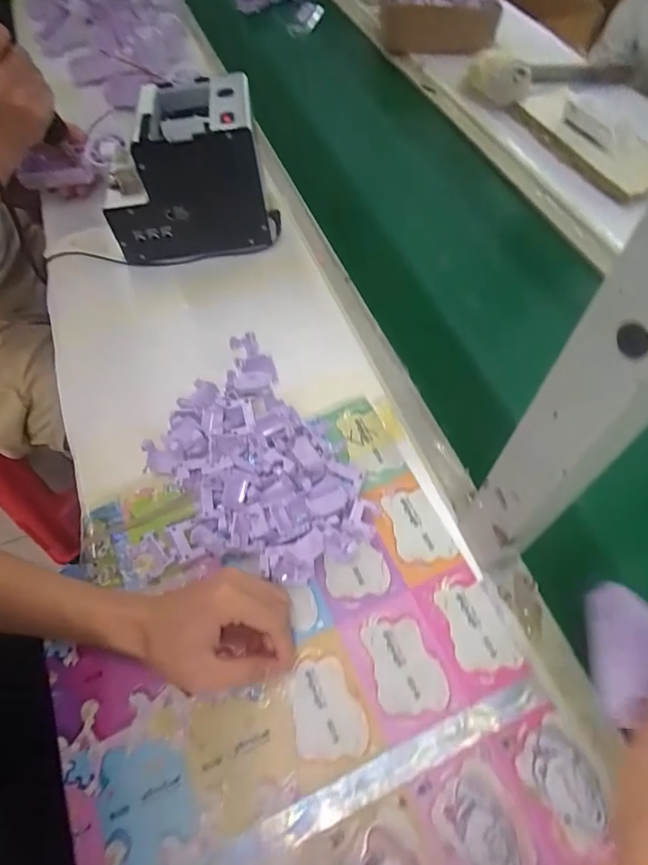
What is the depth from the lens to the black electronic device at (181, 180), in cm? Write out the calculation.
Edges: (194, 80), (194, 260)
True size across the line of sight ~ 21.8 cm
Size in the image = 260 - 80 = 180 px
Focal length ~ 500 px
Depth = focal length * true size / size in the image = 500 * 21.8 / 180 = 60.6 cm
